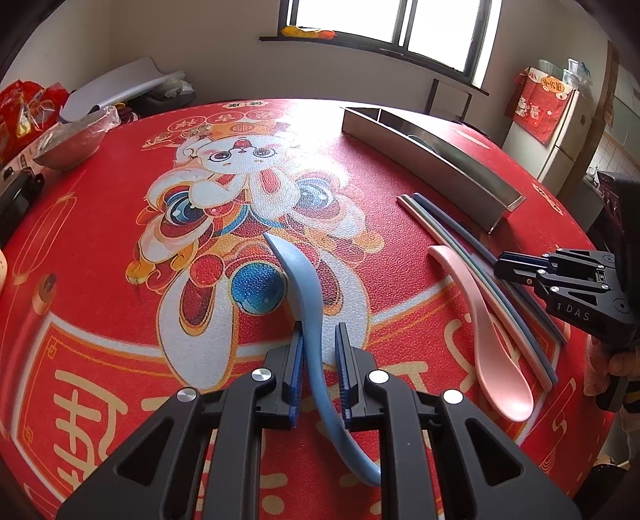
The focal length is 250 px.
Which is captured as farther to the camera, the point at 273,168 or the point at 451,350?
the point at 273,168

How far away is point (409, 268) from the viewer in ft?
0.573

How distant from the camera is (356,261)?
17.2 centimetres

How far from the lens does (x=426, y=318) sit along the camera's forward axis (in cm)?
14.8

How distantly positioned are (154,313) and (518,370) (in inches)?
9.30

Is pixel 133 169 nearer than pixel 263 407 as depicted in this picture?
No

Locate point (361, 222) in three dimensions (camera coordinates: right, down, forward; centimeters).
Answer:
(3.6, -3.6, 20.1)

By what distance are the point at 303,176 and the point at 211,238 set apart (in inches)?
4.60

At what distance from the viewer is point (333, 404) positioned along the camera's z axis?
110mm

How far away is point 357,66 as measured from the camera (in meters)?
0.972

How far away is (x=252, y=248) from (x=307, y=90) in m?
1.242

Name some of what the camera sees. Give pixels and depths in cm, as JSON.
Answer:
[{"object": "blue spoon", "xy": [310, 304], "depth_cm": 11.9}]

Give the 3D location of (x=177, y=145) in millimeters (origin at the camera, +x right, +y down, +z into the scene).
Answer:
(-203, -175, 281)

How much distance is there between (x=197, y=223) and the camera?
7.10 inches

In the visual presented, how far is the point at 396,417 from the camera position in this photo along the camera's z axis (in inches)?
2.30

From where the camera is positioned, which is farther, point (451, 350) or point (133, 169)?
point (133, 169)

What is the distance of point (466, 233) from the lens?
20.5 centimetres

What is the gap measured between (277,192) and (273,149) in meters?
0.100
